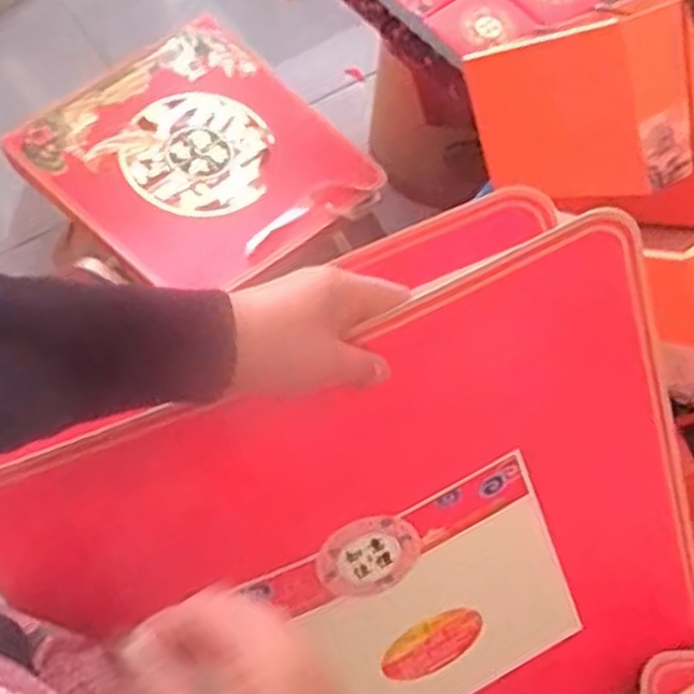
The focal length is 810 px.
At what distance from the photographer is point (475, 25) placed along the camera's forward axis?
1.10 m

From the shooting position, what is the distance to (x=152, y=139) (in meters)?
1.29

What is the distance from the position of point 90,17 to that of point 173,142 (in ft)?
2.18

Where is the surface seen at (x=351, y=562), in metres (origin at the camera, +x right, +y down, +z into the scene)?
(0.003, 0.134, 0.508)

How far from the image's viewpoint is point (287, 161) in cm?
131.6

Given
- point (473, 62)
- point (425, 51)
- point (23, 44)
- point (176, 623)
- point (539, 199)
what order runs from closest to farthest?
point (176, 623), point (539, 199), point (473, 62), point (425, 51), point (23, 44)

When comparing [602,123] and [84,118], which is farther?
[84,118]

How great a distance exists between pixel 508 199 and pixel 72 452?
0.29 metres

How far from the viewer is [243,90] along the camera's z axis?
1.39 metres

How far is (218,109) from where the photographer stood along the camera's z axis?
4.388ft

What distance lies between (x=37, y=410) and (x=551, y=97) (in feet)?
2.25

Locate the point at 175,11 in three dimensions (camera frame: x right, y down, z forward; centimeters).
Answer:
(-38.0, -74.6, 180.8)

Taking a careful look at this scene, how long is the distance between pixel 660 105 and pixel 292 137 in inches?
26.17

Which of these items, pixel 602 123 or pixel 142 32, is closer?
pixel 602 123

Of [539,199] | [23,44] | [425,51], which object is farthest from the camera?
[23,44]

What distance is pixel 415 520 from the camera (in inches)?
19.88

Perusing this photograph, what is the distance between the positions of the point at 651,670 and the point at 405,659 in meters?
0.25

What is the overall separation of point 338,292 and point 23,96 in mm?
1579

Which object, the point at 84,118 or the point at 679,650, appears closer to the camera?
the point at 679,650

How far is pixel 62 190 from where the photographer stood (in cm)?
123.3

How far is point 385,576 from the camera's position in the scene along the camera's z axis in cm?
52.0

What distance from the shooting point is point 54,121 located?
128.9 centimetres

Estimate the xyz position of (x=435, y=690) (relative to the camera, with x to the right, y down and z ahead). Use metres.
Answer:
(0.067, 0.259, 0.614)
